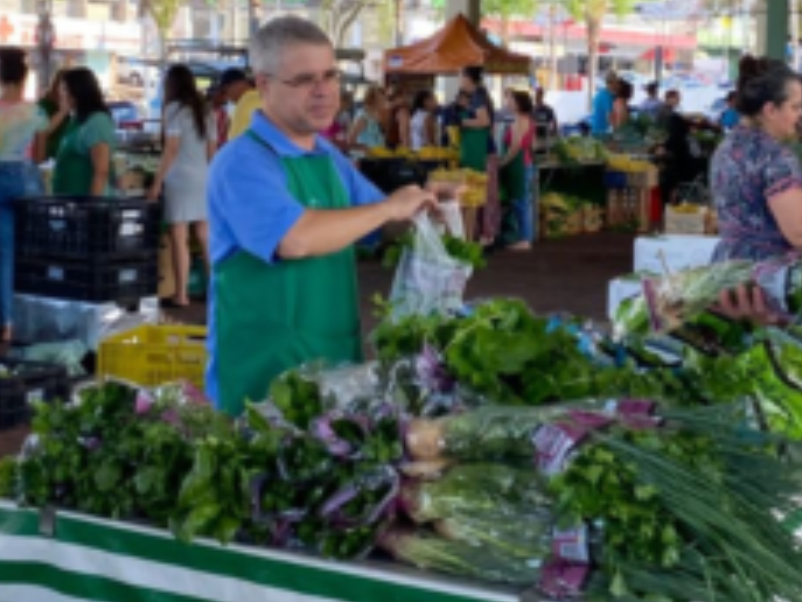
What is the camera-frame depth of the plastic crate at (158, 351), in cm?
542.6
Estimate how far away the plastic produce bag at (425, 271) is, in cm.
339.3
